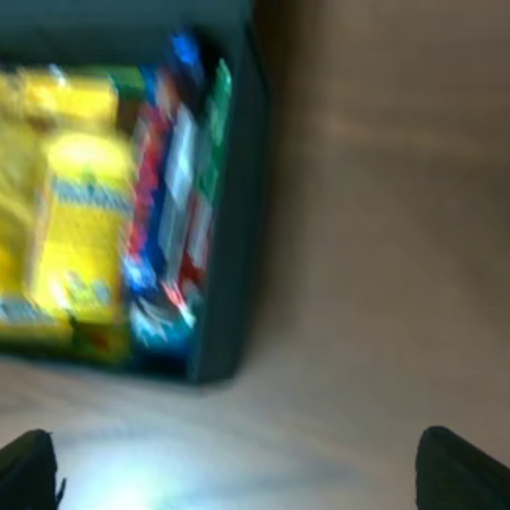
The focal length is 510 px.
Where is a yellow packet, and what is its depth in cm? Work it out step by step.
Pixel: (87, 195)
Edges: (73, 316), (93, 133)
Size in the image = √((93 - 73)² + (316 - 133)²) = 184 px
Real size ≈ 9.2 cm
Distance from the camera = focal length × real size / size in the image = 510 × 9.2 / 184 = 25.5 cm
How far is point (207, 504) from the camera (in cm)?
29.2
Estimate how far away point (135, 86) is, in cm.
29.1
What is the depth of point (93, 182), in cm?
25.0
